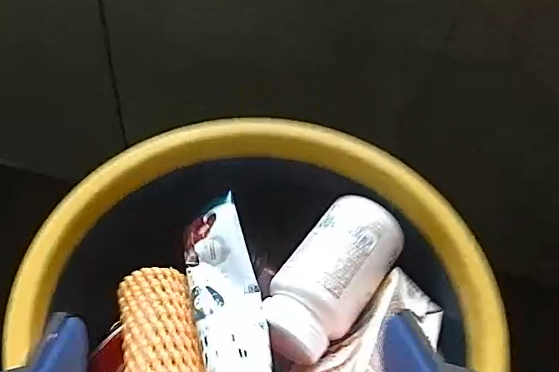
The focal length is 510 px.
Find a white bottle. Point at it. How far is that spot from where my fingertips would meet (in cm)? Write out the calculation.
Where the fingertips would meet: pixel (224, 328), depth ≈ 13.1 cm
White bottle: pixel (348, 252), depth ≈ 24.6 cm
Ahead = object depth - fingertip depth = 24.6 - 13.1 = 11.5 cm
Right of the fingertips ≈ 6.1 cm
Down from the fingertips ≈ -0.7 cm
Total distance = sqrt(ahead^2 + right^2 + down^2) = sqrt(11.5^2 + 6.1^2 + (-0.7)^2) = 13.0 cm
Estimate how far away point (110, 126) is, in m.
0.79
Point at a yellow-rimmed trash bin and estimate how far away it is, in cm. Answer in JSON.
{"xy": [127, 215], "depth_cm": 27.1}
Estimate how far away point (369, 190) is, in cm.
27.2
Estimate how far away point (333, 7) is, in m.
0.52
